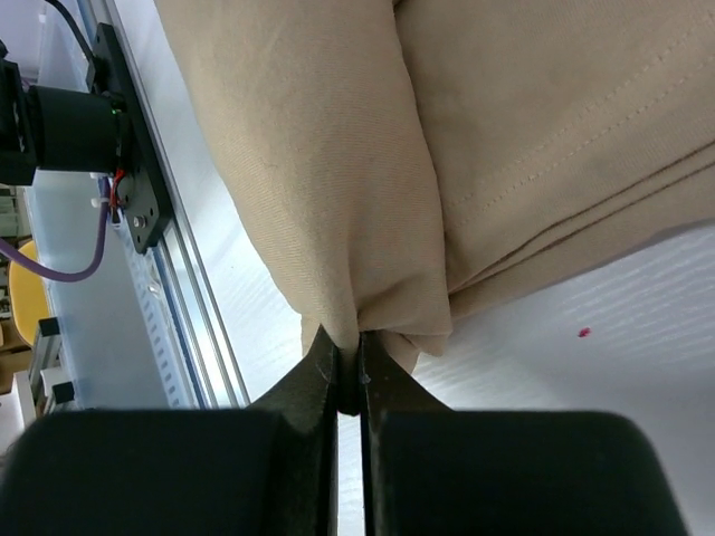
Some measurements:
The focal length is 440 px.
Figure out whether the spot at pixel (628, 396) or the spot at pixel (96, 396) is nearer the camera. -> In the depth comparison of the spot at pixel (96, 396) and the spot at pixel (628, 396), the closer one is the spot at pixel (628, 396).
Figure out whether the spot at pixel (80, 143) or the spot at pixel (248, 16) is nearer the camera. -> In the depth comparison of the spot at pixel (248, 16) and the spot at pixel (80, 143), the closer one is the spot at pixel (248, 16).
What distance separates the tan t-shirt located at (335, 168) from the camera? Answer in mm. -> The estimated depth of the tan t-shirt located at (335, 168) from the camera is 115 millimeters.
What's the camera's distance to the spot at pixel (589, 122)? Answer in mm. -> The distance from the camera to the spot at pixel (589, 122) comes out to 110 millimeters.
